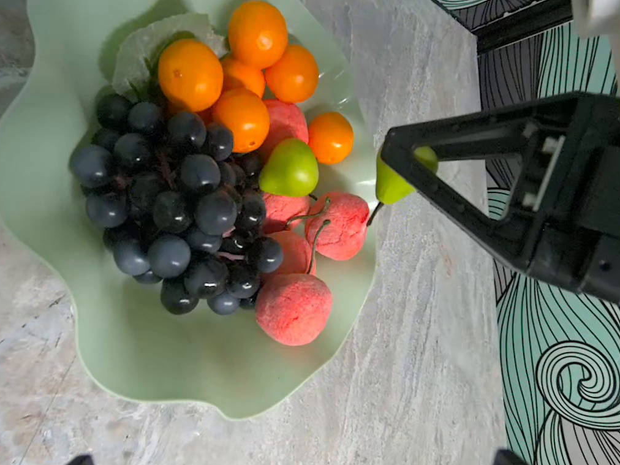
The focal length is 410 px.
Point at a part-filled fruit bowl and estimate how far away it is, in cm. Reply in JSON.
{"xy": [163, 183], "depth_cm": 18.9}
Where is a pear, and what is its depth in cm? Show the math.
Position in the image: (290, 173)
Opposite edges: (267, 162), (318, 173)
Size in the image = √((318 - 267)² + (173 - 162)²) = 52 px
Real size ≈ 3.0 cm
Distance = focal length · real size / size in the image = 410 · 3.0 / 52 = 23.7 cm
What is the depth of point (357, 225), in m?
0.256
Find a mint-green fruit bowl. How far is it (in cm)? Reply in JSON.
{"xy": [155, 356], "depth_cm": 18.7}
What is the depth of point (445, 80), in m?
0.532
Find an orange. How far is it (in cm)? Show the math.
Position in the image: (257, 30)
Opposite edges: (228, 35), (287, 35)
Size in the image = 287 - 228 = 59 px
Real size ≈ 3.2 cm
Distance = focal length · real size / size in the image = 410 · 3.2 / 59 = 22.2 cm
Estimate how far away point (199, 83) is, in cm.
20.4
